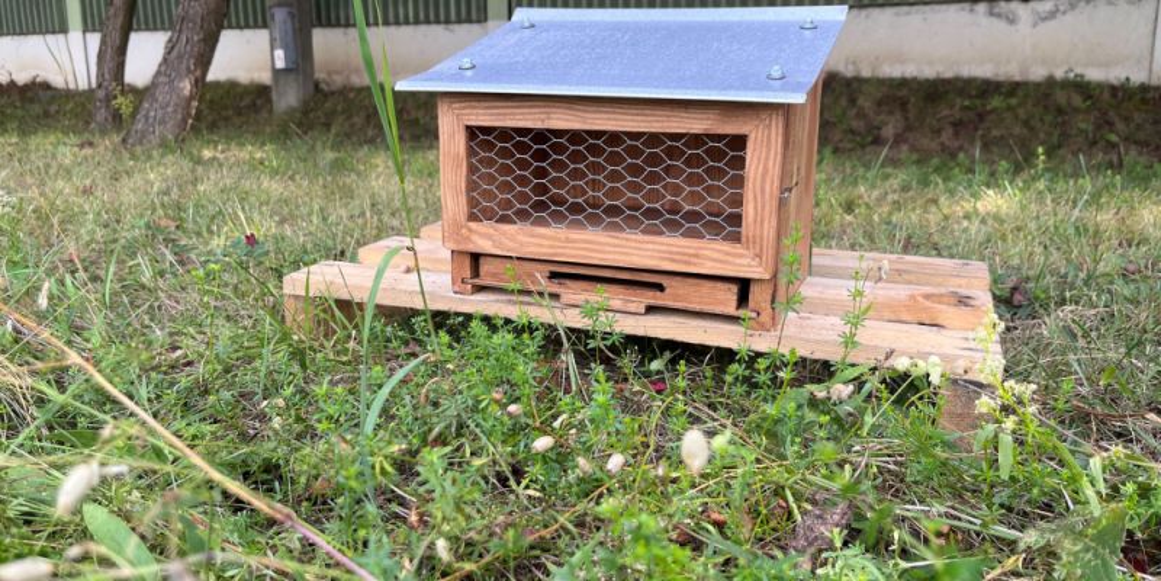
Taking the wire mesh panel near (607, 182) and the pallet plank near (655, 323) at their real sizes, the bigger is the pallet plank.
